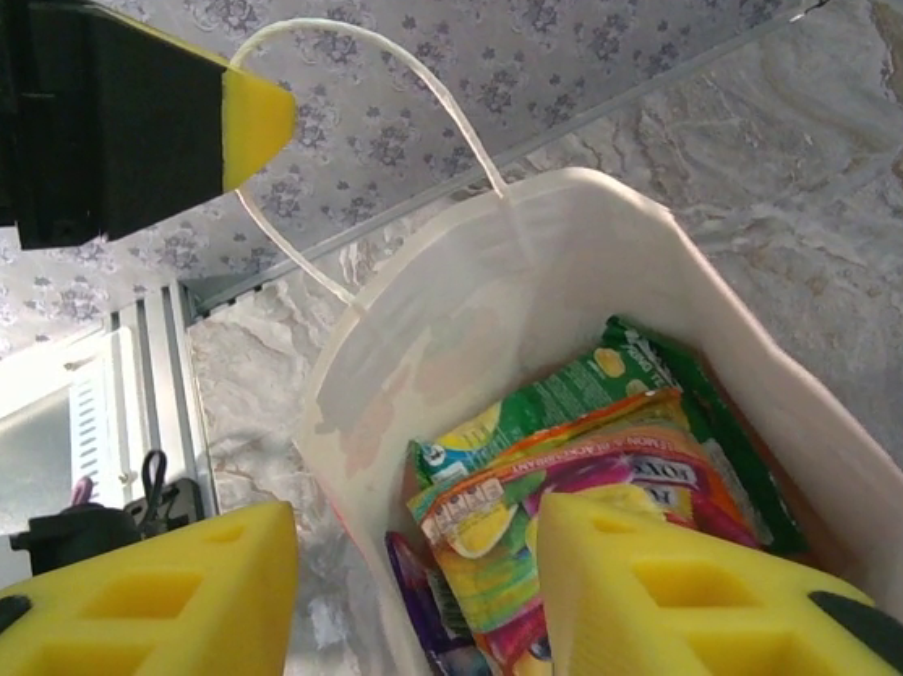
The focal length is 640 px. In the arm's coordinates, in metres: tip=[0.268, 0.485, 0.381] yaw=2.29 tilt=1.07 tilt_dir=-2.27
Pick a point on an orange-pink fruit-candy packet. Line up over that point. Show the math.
Orange-pink fruit-candy packet: pixel (603, 466)
Going straight down, the gripper lands at: (584, 675)
Offset right in the picture ~ 0.031 m
Offset up in the picture ~ 0.063 m
Picture right, in the arm's axes = (cos(yaw), sin(yaw)) = (cos(2.29), sin(2.29)) = (-0.659, 0.752)
Picture up, in the arm's axes = (-sin(yaw), cos(yaw)) = (-0.752, -0.659)
Move = offset right * picture right + offset up * picture up = 0.031 * (-0.659, 0.752) + 0.063 * (-0.752, -0.659) = (-0.068, -0.018) m
New position = tip + move = (0.268, 0.485) + (-0.068, -0.018) = (0.200, 0.467) m
Distance to move = sqrt((-0.068)**2 + (-0.018)**2) = 0.070 m
Lined up to begin with (within 0.02 m)? 0.070 >= 0.02, so no
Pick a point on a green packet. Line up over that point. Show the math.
Green packet: pixel (539, 393)
Going straight down, the gripper lands at: (584, 675)
Offset right in the picture ~ 0.007 m, after correcting for the viewing angle (in raw pixels, the point is left of the landing spot)
Offset up in the picture ~ 0.113 m
Picture right, in the arm's axes = (cos(yaw), sin(yaw)) = (cos(2.29), sin(2.29)) = (-0.659, 0.752)
Picture up, in the arm's axes = (-sin(yaw), cos(yaw)) = (-0.752, -0.659)
Move = offset right * picture right + offset up * picture up = 0.007 * (-0.659, 0.752) + 0.113 * (-0.752, -0.659) = (-0.090, -0.069) m
New position = tip + move = (0.268, 0.485) + (-0.090, -0.069) = (0.178, 0.416) m
Distance to move = sqrt((-0.090)**2 + (-0.069)**2) = 0.113 m
Lined up to begin with (within 0.02 m)? 0.113 >= 0.02, so no
